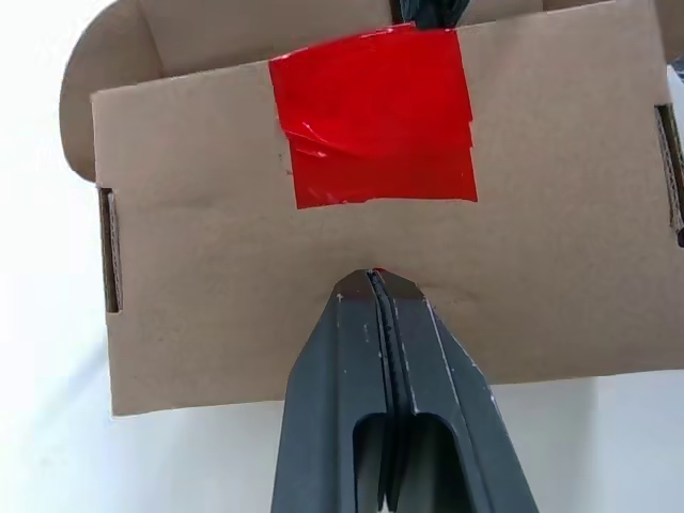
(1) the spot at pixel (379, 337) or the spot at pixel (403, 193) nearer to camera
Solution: That's the spot at pixel (379, 337).
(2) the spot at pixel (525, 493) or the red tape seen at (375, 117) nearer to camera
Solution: That's the spot at pixel (525, 493).
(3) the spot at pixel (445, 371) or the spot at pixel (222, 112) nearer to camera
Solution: That's the spot at pixel (445, 371).
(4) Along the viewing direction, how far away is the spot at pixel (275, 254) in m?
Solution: About 0.107 meters.
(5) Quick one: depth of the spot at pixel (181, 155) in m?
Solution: I'd say 0.111 meters.
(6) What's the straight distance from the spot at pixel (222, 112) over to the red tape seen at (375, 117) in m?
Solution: My estimate is 0.040 meters.
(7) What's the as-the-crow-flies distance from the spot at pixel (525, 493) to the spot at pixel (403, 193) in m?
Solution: It comes to 0.070 meters.
